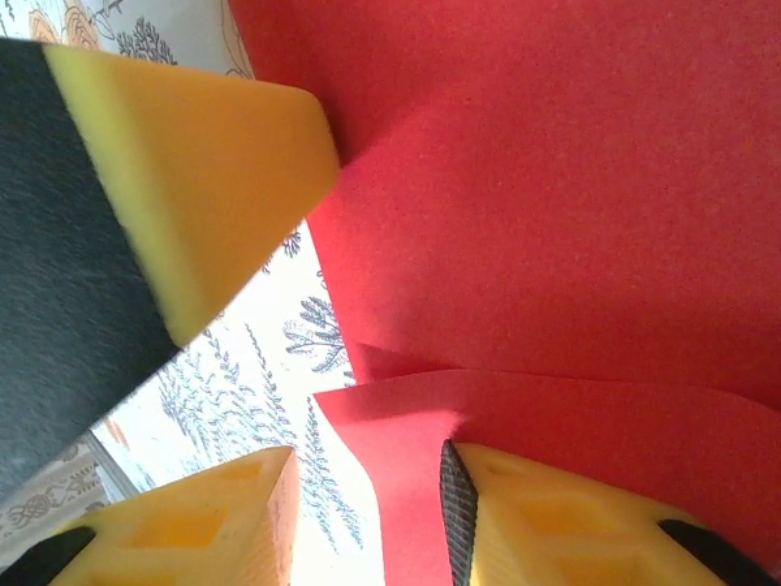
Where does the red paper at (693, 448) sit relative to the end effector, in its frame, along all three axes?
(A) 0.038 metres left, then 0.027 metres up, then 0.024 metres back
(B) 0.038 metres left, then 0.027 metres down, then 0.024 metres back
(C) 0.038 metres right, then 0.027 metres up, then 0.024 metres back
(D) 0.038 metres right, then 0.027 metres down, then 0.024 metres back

C

